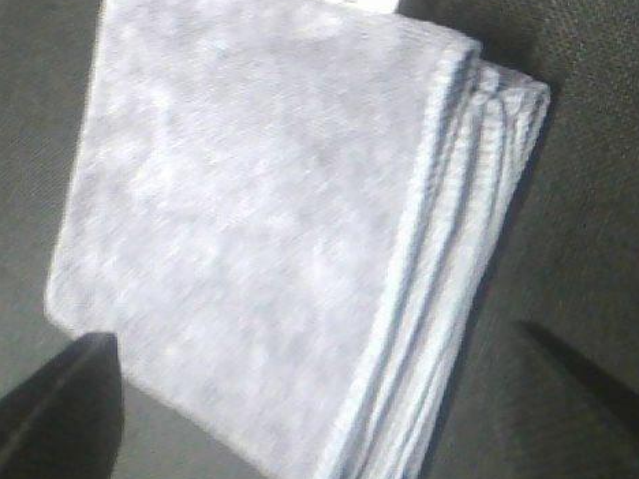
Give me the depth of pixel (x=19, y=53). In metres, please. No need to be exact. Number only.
0.32
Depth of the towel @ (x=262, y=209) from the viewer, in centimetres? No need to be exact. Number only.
23
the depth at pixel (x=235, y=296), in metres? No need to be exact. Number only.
0.24
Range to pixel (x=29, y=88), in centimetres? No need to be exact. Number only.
32
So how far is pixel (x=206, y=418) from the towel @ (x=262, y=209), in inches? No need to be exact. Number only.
3
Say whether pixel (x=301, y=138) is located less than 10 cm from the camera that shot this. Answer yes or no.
No.
